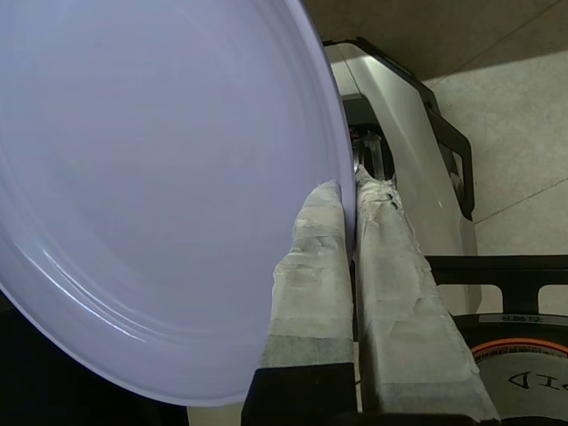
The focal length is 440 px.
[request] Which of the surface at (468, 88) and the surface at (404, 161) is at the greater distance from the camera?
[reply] the surface at (468, 88)
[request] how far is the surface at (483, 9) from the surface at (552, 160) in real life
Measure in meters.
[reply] 0.356 m
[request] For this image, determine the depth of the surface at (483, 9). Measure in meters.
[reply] 0.880 m
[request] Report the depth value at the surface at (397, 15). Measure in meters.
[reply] 0.947 m
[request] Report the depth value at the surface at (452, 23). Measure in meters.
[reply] 0.912 m
